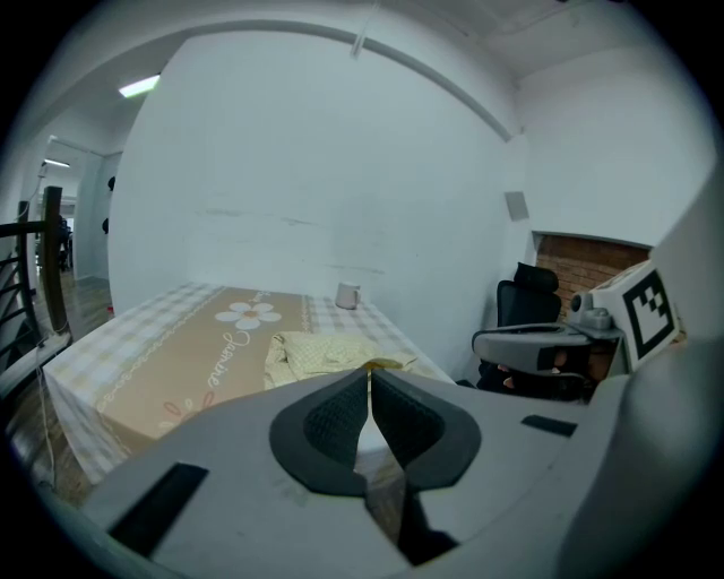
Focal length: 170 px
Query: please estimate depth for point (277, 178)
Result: Around 20.3 in.
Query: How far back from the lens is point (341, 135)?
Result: Around 21.1 in.
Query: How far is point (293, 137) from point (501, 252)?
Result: Around 54.9 in.
